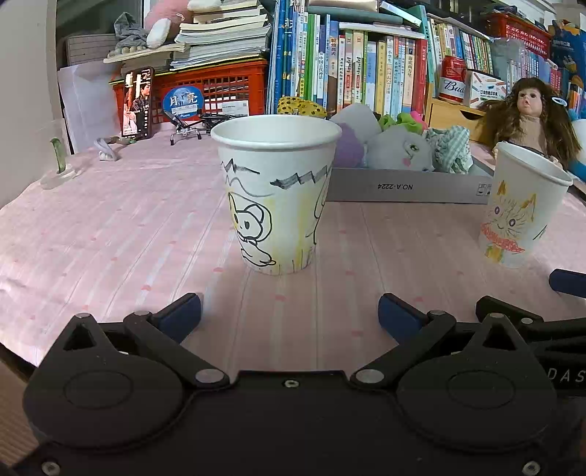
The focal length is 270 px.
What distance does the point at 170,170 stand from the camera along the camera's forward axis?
331 mm

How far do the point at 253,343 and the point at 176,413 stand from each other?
9.2 cm

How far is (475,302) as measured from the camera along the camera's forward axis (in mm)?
151

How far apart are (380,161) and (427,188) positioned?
0.06 metres

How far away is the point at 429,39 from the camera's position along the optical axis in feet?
1.55

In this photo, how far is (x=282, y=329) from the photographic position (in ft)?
0.47

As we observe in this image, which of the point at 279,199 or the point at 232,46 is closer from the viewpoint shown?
the point at 279,199

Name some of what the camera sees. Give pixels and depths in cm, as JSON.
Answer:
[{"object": "mouse drawing", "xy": [251, 225], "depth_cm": 15.8}, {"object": "purple plush", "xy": [348, 146], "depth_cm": 27.2}, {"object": "red crate", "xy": [204, 92], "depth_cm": 53.0}, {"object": "checked cloth", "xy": [452, 146], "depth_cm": 27.7}, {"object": "grey cardboard box", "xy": [406, 190], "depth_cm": 25.1}, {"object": "grey plush", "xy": [399, 151], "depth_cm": 27.4}]

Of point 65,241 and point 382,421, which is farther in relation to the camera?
point 65,241

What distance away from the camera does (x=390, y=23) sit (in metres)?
0.46

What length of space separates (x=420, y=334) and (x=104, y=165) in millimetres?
479

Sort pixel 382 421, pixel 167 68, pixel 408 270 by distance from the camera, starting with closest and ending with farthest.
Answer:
pixel 382 421
pixel 408 270
pixel 167 68

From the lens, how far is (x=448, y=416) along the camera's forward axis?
1.57 inches

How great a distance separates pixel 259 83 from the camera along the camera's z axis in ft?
1.68

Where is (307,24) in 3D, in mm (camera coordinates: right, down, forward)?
(34, -446, 469)

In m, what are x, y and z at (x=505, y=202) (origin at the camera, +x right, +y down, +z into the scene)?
(0.166, -0.022, 0.164)

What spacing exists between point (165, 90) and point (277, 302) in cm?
58.8

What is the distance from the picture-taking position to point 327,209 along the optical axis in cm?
24.7
